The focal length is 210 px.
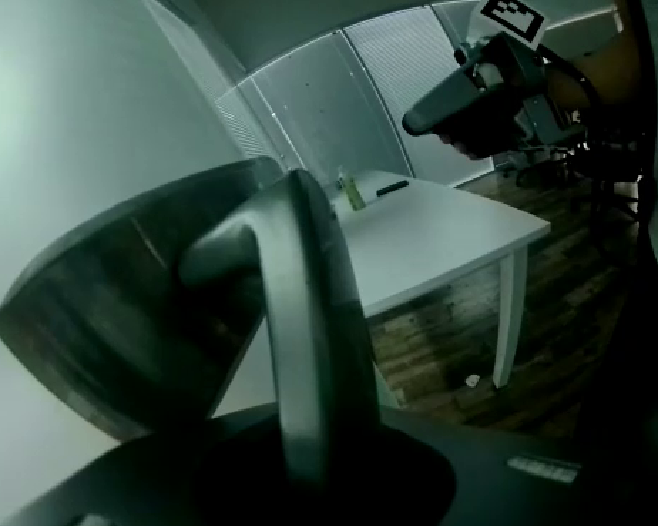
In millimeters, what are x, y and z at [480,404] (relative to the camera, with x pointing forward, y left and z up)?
(626, -598, -523)

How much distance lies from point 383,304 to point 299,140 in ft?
7.875

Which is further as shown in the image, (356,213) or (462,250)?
(356,213)

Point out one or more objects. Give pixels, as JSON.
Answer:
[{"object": "grey metal lever handle", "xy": [296, 304]}]

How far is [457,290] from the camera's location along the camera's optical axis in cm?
120.9

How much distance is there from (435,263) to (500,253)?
132mm

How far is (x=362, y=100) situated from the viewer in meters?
2.163

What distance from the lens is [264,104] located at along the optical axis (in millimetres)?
2052

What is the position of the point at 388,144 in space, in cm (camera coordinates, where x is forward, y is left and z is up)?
(240.8, -69.9, 141.3)

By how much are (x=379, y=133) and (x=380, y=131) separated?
0.085 ft

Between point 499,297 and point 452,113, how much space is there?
3.982ft

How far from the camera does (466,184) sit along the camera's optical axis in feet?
8.507

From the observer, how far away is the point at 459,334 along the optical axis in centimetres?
95.1

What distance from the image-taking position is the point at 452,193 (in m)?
0.680

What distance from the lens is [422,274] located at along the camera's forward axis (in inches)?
16.35

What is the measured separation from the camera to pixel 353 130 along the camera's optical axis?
229.8 cm

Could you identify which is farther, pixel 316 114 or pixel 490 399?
pixel 316 114

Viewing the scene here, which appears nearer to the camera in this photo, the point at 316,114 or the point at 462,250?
the point at 462,250
